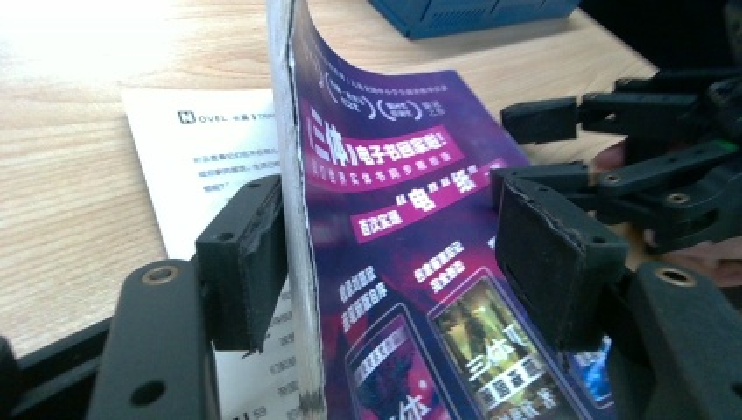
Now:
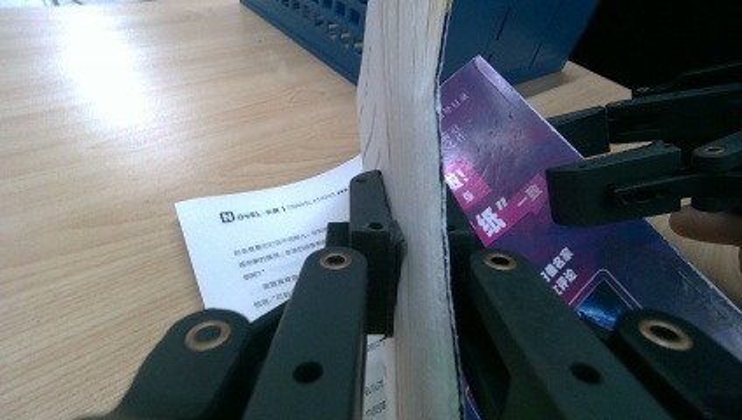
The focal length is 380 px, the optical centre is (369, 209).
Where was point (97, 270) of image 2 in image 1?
[62, 151]
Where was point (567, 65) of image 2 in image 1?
[576, 12]
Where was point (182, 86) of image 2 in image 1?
out of view
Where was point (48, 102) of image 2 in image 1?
out of view
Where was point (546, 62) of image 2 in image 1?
[557, 3]
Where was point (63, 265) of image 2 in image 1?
[20, 140]
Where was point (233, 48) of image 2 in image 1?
out of view
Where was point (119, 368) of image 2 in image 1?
[94, 259]
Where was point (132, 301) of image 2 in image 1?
[105, 190]
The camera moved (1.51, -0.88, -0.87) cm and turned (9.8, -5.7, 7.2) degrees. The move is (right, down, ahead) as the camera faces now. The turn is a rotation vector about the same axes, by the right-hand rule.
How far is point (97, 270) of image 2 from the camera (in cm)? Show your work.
In image 1: (62, 151)
Lens distortion: small
With the camera's turn undone = (62, 151) rotated by (-9.8, 5.7, -7.2) degrees = (120, 252)
Parallax in x = 120 - 97 = 23 px
Pixels from centre = 120 - 369 = -249 px
Depth = (focal length × move right - pixels from centre × move ahead) / parallax = (380 × 1.51 - (-249) × (-0.87)) / 23 = (573.8 - 216.63) / 23 = 357.17 / 23 = 15.5 cm
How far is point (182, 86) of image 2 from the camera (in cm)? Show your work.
In image 1: out of view, so can't triangulate
Depth ≈ 26.1 cm
